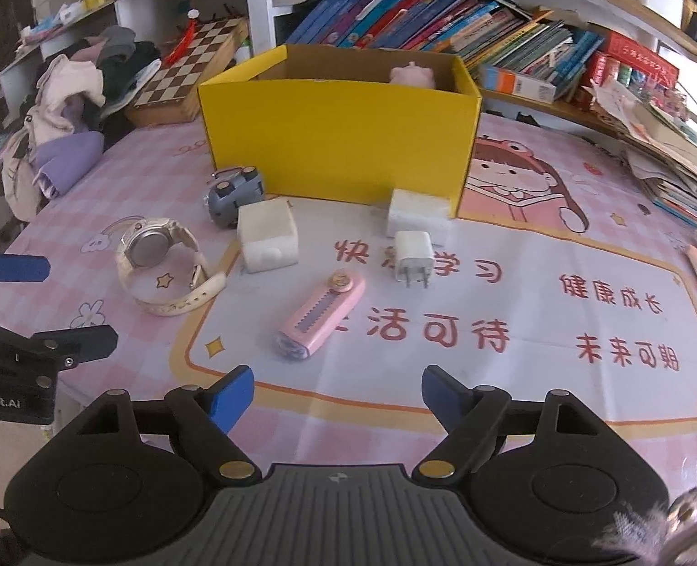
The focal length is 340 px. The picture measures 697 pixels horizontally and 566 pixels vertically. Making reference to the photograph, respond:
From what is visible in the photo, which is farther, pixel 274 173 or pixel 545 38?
pixel 545 38

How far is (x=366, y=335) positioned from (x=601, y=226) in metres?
0.32

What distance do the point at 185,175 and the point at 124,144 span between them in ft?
0.76

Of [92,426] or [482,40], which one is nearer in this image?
[92,426]

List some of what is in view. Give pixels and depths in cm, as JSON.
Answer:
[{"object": "pink utility knife", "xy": [322, 314], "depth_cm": 21.4}, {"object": "white plug adapter", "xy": [412, 256], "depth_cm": 23.6}, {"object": "pink soft toy", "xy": [411, 73], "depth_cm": 34.2}, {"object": "open yellow box", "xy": [338, 138], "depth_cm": 26.4}]

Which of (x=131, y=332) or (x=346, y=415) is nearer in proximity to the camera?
(x=346, y=415)

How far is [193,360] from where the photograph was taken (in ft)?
0.67

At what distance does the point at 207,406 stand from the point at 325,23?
0.71 m

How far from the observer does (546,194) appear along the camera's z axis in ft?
1.13

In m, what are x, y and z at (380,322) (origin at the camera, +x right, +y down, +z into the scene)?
(0.022, 0.026, 0.228)

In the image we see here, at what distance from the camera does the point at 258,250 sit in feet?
0.79

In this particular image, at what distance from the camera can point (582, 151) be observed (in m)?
0.46

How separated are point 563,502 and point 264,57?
0.45 meters

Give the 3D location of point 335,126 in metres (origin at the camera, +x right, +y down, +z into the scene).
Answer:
(-0.010, -0.128, 0.256)

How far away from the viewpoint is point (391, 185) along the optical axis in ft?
0.95

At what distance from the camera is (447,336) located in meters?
0.22

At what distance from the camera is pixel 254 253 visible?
0.793 feet

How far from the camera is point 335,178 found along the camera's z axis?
0.30 meters
